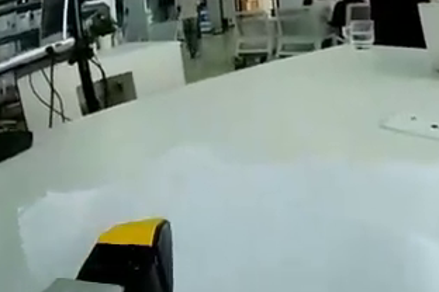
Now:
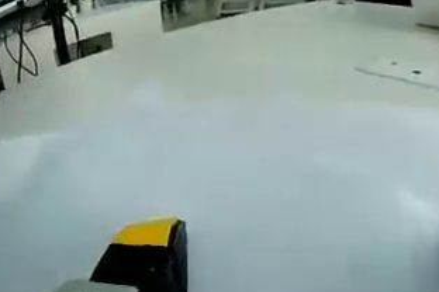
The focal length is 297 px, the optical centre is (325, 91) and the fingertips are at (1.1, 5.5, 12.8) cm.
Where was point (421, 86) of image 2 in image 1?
[437, 140]
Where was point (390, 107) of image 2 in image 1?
[405, 163]
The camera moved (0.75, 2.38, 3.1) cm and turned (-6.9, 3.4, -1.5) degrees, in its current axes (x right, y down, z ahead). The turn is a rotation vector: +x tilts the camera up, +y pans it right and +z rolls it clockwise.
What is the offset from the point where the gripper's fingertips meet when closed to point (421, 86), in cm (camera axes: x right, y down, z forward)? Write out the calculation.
Same point in image 1: (437, 140)
Lens distortion: too large to triangulate
Depth ~ 26.9 cm
Right of the camera ~ 9.0 cm
Down from the camera ~ -0.5 cm
From the fingertips = (right, down, depth) - fingertips = (9.0, -0.5, 26.9) - (1.1, 5.5, 12.8) = (7.9, -6.0, 14.1) cm
Is that point where the fingertips would close? no
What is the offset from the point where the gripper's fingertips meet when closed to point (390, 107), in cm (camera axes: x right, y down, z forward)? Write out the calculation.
Same point in image 1: (405, 163)
Lens distortion: too large to triangulate
Depth ~ 22.9 cm
Right of the camera = (x - centre x) * depth / focal length = (390 - 325) * 22.9 / 297 = 5.0 cm
Down from the camera = (y - centre y) * depth / focal length = (107 - 91) * 22.9 / 297 = 1.2 cm
From the fingertips = (right, down, depth) - fingertips = (5.0, 1.2, 22.9) - (1.1, 5.5, 12.8) = (3.9, -4.3, 10.1) cm
Is that point where the fingertips would close? no
